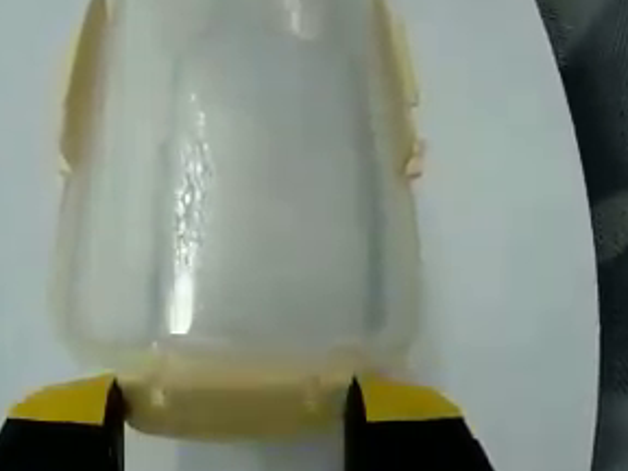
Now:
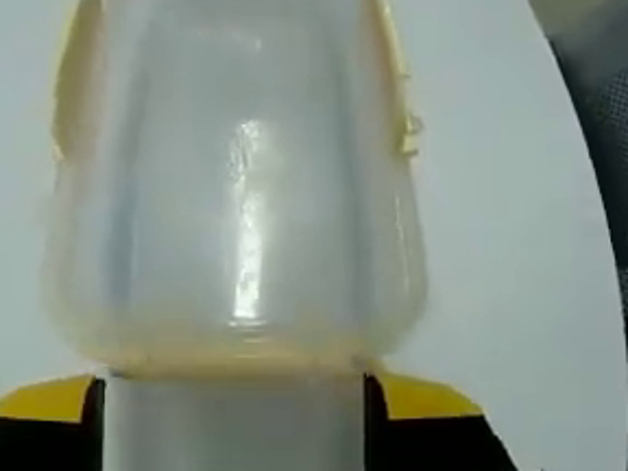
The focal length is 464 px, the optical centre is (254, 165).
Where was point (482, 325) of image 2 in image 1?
[422, 50]
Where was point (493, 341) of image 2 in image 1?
[431, 60]
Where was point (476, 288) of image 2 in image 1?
[416, 27]
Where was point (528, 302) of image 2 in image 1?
[461, 41]
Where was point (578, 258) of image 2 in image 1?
[507, 23]
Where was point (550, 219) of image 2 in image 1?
out of view
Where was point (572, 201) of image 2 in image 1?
out of view
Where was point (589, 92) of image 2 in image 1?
out of view
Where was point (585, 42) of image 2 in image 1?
out of view
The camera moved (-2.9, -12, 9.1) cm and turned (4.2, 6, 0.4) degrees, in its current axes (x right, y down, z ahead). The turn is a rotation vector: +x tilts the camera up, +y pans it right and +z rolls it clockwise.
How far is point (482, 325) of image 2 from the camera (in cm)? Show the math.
Match in image 1: (422, 50)
Lens distortion: too large to triangulate
Depth by eye ≈ 17.7 cm
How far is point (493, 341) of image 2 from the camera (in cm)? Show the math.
Match in image 1: (431, 60)
Lens distortion: too large to triangulate
Depth by eye ≈ 17.4 cm
